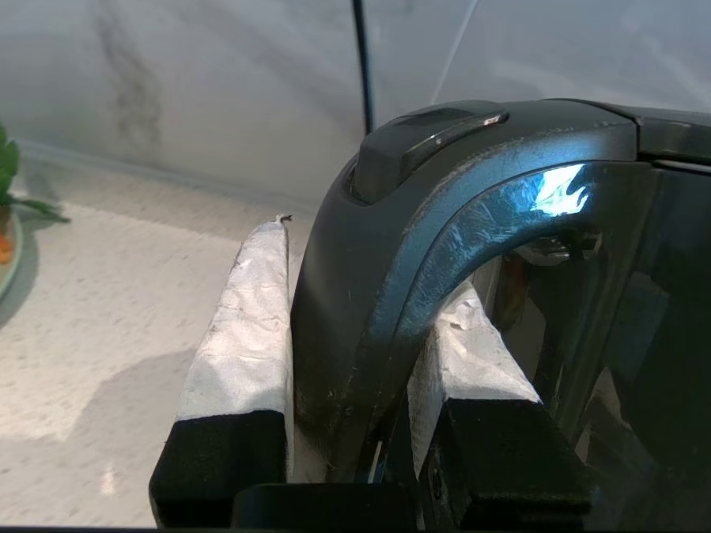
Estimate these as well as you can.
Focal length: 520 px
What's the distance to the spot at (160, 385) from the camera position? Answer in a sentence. Along the camera's viewing axis, the spot at (160, 385) is 34.1 cm out.
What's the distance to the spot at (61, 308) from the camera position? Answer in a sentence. Along the camera's viewing axis, the spot at (61, 308) is 35.6 cm out.
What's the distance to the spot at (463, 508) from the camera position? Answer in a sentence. Along the camera's viewing axis, the spot at (463, 508) is 7.2 cm out.
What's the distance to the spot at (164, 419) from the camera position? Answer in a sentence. Along the camera's viewing axis, the spot at (164, 419) is 32.5 cm out.
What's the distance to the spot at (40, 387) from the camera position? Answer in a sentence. Along the camera's viewing axis, the spot at (40, 387) is 31.1 cm out.
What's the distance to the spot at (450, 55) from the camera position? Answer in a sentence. Along the camera's viewing axis, the spot at (450, 55) is 38.4 cm out.
